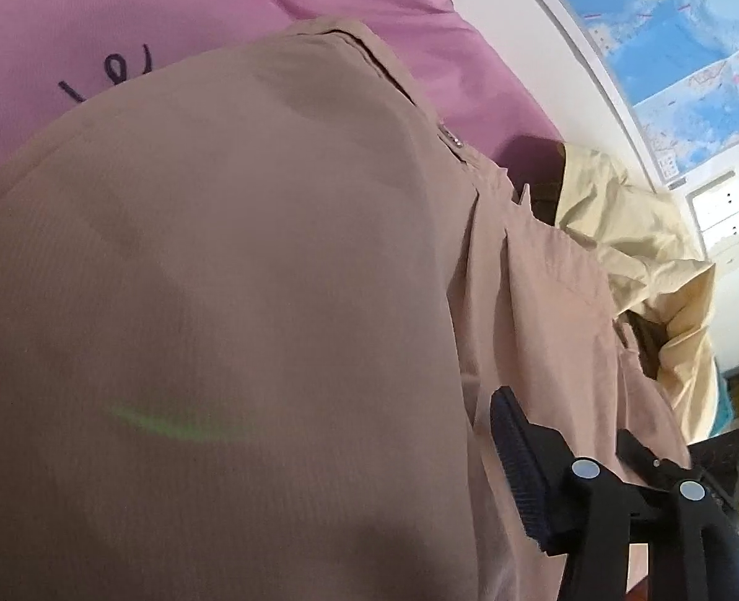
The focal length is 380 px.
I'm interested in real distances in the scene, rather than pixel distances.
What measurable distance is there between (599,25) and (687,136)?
6.98 inches

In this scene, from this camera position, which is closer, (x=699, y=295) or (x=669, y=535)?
(x=669, y=535)

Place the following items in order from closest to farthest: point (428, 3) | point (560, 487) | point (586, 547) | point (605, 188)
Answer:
point (586, 547) → point (560, 487) → point (428, 3) → point (605, 188)

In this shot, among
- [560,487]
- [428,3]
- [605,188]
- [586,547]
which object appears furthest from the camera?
[605,188]

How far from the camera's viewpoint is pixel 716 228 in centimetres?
37.9

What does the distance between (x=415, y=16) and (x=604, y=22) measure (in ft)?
0.59

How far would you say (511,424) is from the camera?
9.4cm

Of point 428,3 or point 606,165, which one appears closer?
point 428,3

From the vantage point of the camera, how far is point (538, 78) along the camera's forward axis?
294 millimetres

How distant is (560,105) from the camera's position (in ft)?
1.02

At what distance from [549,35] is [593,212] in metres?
0.17

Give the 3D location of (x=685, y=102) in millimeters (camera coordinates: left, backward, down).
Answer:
(-336, -268, -220)

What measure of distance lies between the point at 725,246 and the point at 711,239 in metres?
0.04

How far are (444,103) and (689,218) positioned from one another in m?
0.38

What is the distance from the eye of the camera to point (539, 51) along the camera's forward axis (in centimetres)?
27.2

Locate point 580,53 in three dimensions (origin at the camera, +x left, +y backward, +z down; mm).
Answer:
(-190, -263, -233)

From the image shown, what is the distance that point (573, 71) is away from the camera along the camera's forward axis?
11.01 inches

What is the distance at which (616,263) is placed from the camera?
0.905 ft

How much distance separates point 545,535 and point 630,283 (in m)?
0.29

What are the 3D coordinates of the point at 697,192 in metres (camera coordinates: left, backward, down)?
(-0.419, -0.346, -0.143)

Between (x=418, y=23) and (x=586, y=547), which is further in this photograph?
(x=418, y=23)

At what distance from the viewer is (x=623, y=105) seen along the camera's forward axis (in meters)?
0.29

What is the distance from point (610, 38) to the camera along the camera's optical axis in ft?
0.80
